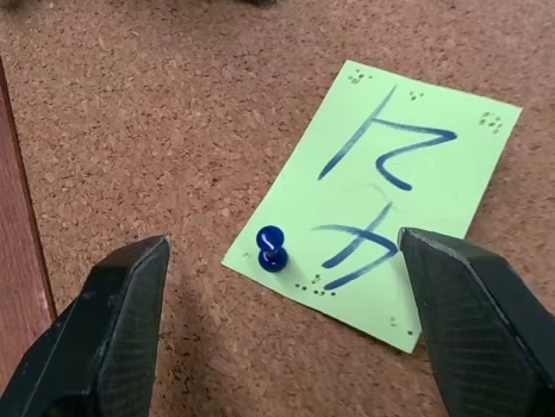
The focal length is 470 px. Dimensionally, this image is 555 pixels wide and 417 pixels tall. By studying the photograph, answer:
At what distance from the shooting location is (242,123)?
0.145 m

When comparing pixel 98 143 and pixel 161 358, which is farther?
pixel 98 143

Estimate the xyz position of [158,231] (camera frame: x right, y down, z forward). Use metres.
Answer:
(-0.032, 0.006, 0.124)

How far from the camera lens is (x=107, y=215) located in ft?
0.409

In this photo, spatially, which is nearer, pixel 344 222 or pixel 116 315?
pixel 116 315

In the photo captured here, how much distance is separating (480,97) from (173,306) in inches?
4.32

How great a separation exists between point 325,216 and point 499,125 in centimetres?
5.9

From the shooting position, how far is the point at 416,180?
0.447ft

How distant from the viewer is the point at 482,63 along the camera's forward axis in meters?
0.167

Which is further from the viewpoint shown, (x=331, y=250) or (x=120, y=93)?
(x=120, y=93)

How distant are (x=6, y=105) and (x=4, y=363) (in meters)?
0.079

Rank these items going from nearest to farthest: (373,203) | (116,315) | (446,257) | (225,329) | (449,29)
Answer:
1. (116,315)
2. (446,257)
3. (225,329)
4. (373,203)
5. (449,29)

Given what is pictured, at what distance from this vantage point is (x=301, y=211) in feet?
0.430

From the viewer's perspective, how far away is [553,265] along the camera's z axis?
5.16 inches

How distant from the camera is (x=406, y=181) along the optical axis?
0.447 ft

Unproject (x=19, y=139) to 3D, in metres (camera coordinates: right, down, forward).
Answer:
(-0.077, -0.020, 0.134)

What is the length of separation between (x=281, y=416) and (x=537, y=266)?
3.12 inches

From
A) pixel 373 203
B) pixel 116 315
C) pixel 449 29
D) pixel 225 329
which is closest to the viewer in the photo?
pixel 116 315

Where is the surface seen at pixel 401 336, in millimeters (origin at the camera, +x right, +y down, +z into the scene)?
(30, 31, 116)

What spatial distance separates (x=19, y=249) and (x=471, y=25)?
0.557 feet

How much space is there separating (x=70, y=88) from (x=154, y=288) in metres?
0.084

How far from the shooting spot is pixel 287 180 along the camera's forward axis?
136 mm

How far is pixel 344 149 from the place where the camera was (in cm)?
14.2
